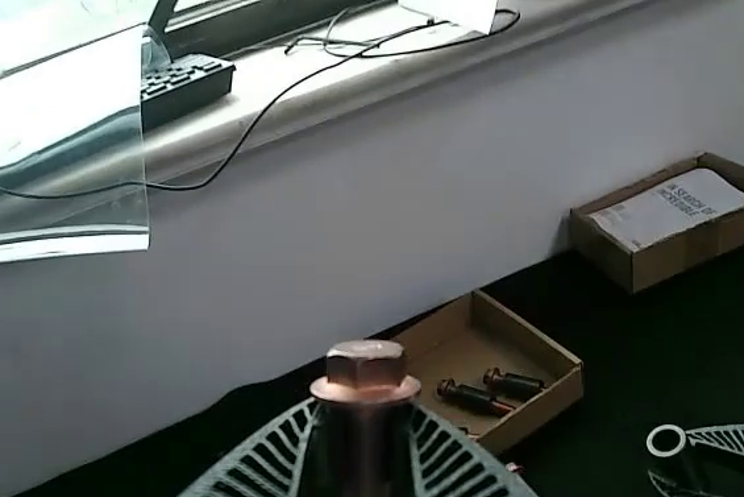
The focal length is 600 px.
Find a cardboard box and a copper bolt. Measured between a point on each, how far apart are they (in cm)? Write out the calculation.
Cardboard box: at (639, 269), depth ≈ 58.8 cm
Copper bolt: at (366, 382), depth ≈ 11.9 cm
Gap in the image plane ≈ 23.9 cm
Depth gap = 58.8 − 11.9 = 46.9 cm
Distance = √(gap in the image plane² + depth gap²) = √(23.9² + 46.9²) = 52.6 cm
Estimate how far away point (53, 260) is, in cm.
45.5
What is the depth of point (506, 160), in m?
0.569
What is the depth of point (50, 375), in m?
0.504
